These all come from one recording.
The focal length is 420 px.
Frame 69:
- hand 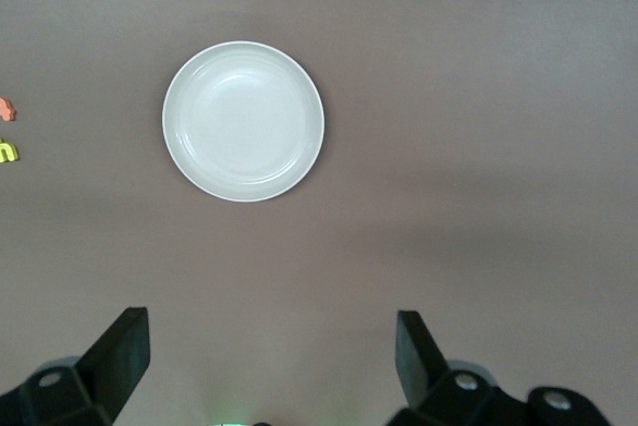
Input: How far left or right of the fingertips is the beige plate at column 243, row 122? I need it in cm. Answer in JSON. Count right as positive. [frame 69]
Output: {"right_cm": -6.4}
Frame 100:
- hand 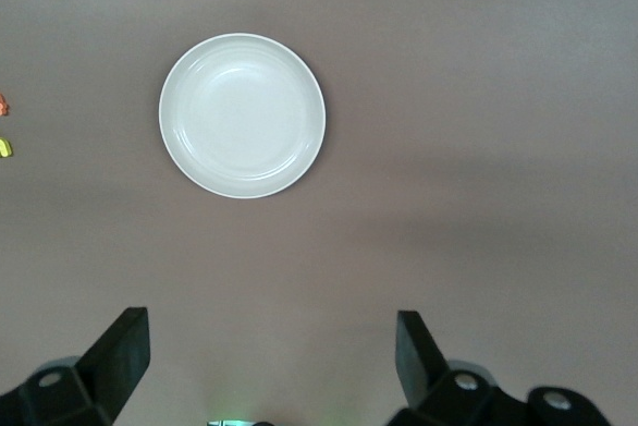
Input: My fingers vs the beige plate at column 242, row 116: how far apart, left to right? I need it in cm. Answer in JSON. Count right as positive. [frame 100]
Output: {"right_cm": -6.3}
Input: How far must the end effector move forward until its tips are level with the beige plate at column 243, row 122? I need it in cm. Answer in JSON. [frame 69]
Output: {"estimate_cm": 38.7}
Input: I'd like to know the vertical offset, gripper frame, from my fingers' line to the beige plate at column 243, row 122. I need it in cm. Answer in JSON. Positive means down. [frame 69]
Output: {"down_cm": -7.1}
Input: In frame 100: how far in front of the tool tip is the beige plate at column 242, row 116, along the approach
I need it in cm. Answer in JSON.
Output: {"estimate_cm": 37.2}
